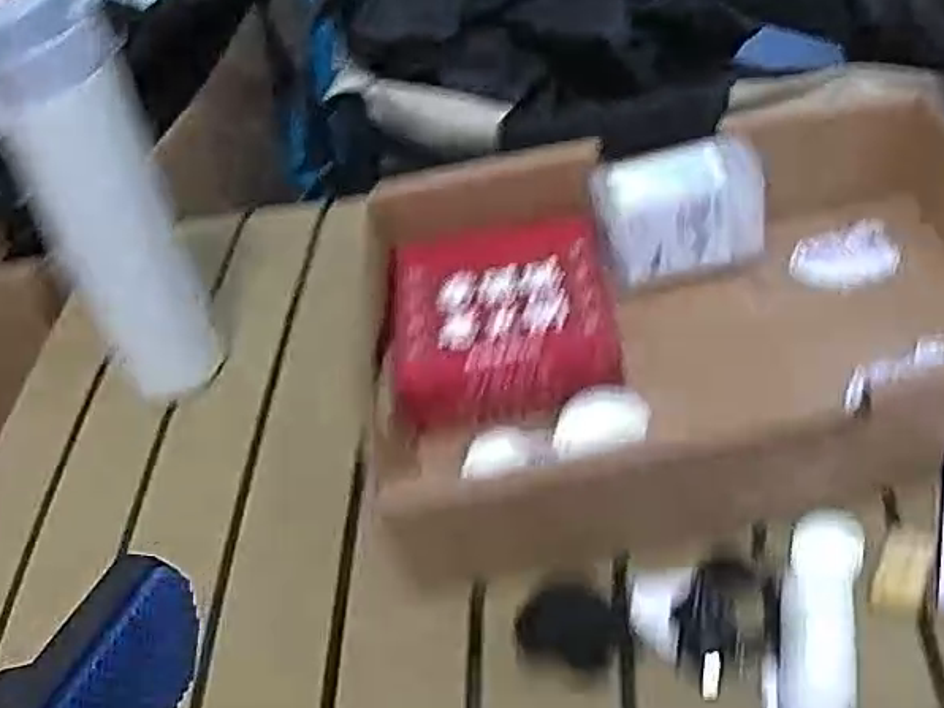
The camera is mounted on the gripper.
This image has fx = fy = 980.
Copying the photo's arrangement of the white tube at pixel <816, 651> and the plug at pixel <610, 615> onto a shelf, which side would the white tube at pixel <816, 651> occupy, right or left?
right

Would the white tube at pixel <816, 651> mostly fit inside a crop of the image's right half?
yes

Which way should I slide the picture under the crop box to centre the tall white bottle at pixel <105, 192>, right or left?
right

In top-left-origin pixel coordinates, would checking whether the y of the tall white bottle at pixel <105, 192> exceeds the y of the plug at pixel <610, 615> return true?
no

